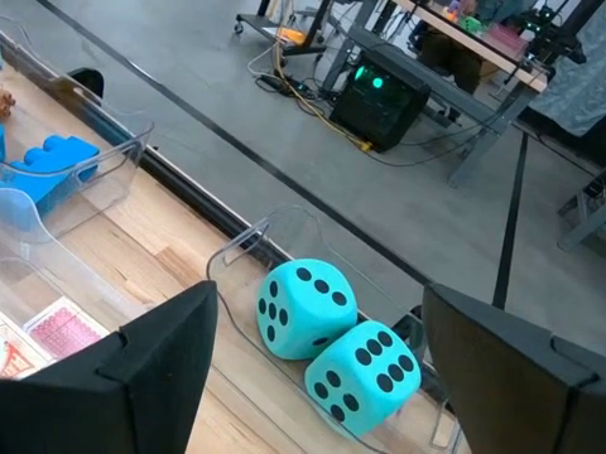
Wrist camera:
How far does the turquoise dice at pixel (344, 341) lie from the point of view of this shot? Answer in metres.
0.39

The spot at (269, 167) or the spot at (251, 373), which one's closer?
spot at (251, 373)

The spot at (537, 159) or the spot at (169, 426): which one is nearer the camera?
spot at (169, 426)

Measure how far the turquoise dice at pixel (344, 341) and the spot at (169, 426) are from each other. Answer in metres.
0.32

